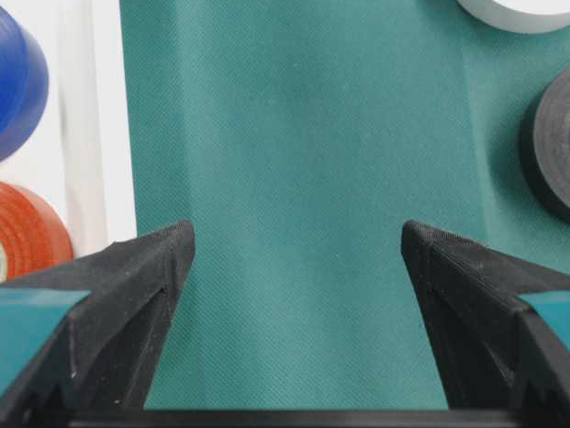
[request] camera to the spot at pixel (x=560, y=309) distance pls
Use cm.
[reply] Estimated at 9.1 cm.
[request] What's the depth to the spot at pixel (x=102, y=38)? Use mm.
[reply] 209 mm from the camera.
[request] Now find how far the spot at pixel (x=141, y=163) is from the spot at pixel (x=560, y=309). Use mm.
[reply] It comes to 189 mm.
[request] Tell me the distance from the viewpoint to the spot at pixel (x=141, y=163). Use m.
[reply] About 0.245 m from the camera.
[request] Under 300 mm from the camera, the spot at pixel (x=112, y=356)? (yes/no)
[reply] yes
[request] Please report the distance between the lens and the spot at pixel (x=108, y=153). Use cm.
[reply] Roughly 20.4 cm from the viewpoint.
